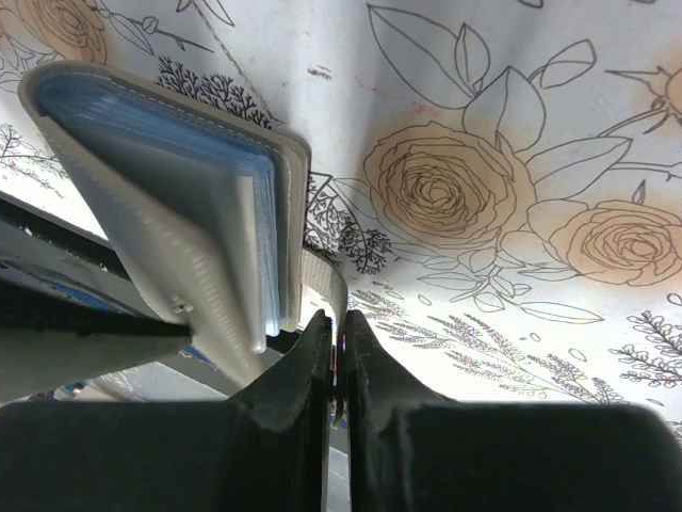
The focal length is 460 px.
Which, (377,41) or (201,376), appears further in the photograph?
(201,376)

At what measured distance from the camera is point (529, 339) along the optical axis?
0.460 feet

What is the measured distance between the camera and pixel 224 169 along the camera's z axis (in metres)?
0.112

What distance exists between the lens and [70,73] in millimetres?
117

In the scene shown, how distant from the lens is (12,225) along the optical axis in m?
0.252

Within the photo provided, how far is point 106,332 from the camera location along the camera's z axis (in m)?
0.136

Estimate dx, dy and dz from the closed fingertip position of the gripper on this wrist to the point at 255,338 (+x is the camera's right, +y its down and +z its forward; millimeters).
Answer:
(-31, 10, 19)

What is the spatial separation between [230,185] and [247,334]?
0.226 feet

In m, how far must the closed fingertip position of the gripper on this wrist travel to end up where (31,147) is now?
0.137

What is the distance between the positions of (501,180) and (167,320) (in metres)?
0.132

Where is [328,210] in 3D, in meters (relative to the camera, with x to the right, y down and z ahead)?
(-0.004, -0.013, 0.133)

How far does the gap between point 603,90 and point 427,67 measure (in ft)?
0.101

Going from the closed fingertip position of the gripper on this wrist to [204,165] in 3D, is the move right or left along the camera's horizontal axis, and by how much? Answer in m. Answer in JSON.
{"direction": "left", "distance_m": 0.033}

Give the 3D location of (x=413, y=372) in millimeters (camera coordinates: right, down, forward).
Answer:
(30, 48, 190)

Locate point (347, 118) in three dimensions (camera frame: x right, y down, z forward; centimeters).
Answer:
(0.2, -3.1, 10.5)

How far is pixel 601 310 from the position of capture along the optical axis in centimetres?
11.8

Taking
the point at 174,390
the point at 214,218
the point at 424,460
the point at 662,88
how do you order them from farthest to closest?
1. the point at 174,390
2. the point at 214,218
3. the point at 662,88
4. the point at 424,460

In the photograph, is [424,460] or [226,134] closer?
[424,460]

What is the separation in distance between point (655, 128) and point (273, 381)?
8.2cm

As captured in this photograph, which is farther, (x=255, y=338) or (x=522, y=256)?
(x=255, y=338)

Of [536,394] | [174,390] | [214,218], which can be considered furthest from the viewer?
[174,390]

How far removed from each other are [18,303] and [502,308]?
0.132 metres

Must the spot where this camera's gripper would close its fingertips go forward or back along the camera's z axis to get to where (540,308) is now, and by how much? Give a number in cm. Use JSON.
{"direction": "back", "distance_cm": 2.2}

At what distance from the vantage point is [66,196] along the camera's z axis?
0.197m

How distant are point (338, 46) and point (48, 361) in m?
0.119

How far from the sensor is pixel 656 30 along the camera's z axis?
6.9cm

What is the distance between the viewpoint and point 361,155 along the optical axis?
111 mm
